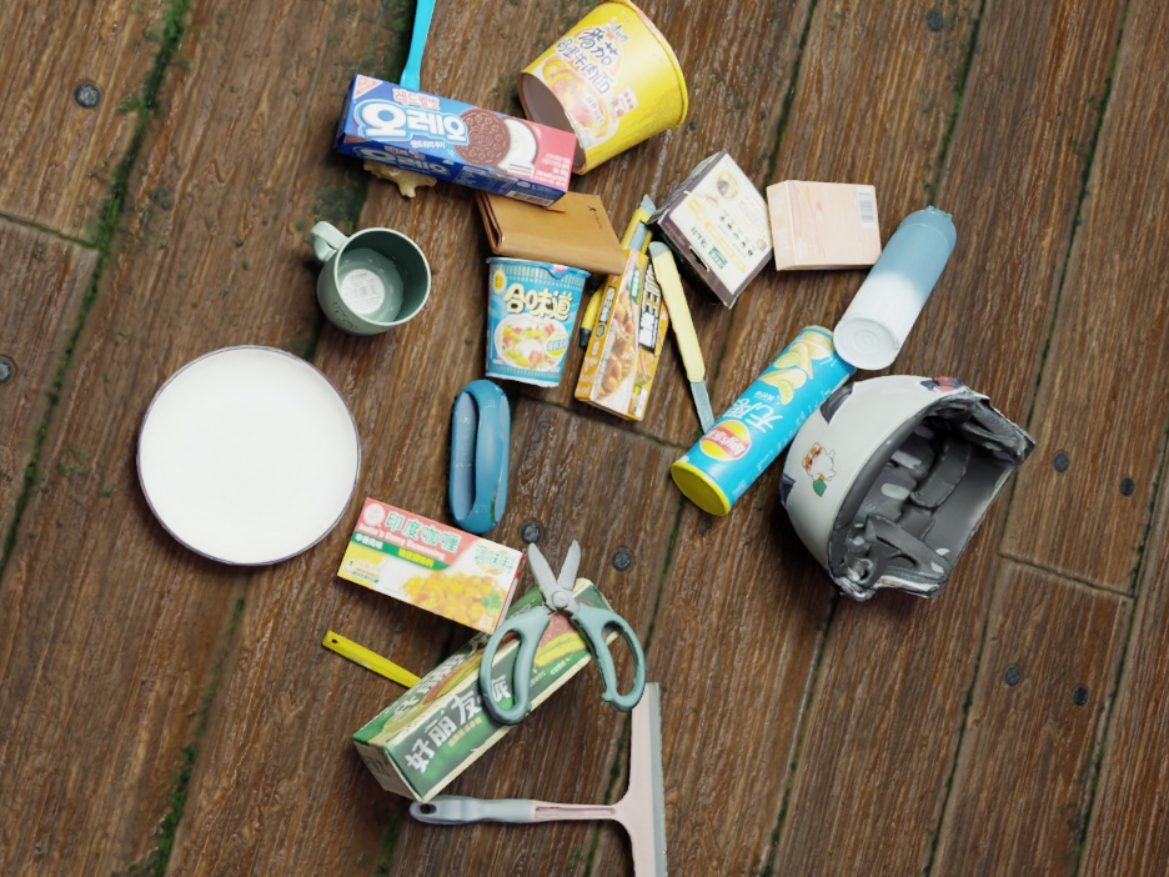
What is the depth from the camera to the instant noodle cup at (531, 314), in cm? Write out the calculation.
Edge pixels: (538, 261), (538, 386)
Physical span across the view ≈ 11.7 cm
Apparent span = 386 - 261 = 125 px
Focal length ≈ 1150 px
Distance = focal length × physical span / apparent span = 1150 × 11.7 / 125 = 107.6 cm
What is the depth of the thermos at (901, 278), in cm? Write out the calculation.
Edge pixels: (945, 211), (850, 365)
Physical span across the view ≈ 18.3 cm
Apparent span = √((945 - 850)² + (365 - 211)²) = 181 px
Distance = focal length × physical span / apparent span = 1150 × 18.3 / 181 = 116.3 cm
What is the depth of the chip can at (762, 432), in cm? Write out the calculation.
Edge pixels: (832, 340), (683, 495)
Physical span across the view ≈ 21.6 cm
Apparent span = √((832 - 683)² + (495 - 340)²) = 215 px
Distance = focal length × physical span / apparent span = 1150 × 21.6 / 215 = 115.5 cm
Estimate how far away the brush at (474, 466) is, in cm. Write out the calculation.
Edge pixels: (483, 378), (476, 535)
Physical span across the view ≈ 14.5 cm
Apparent span = √((483 - 476)² + (535 - 378)²) = 157 px
Distance = focal length × physical span / apparent span = 1150 × 14.5 / 157 = 106.2 cm
